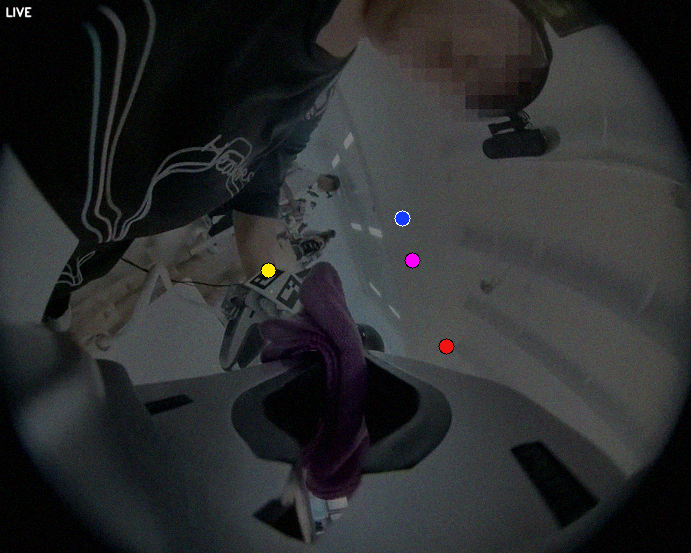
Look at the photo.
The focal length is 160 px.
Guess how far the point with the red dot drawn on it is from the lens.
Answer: Approximately 4.03 m.
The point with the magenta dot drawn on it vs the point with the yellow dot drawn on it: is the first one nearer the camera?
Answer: No.
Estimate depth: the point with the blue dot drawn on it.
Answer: Approximately 2.43 m.
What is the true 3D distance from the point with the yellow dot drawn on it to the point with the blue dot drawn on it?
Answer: Approximately 2.53 m.
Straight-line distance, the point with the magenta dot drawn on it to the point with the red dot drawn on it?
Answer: Approximately 3.15 m.
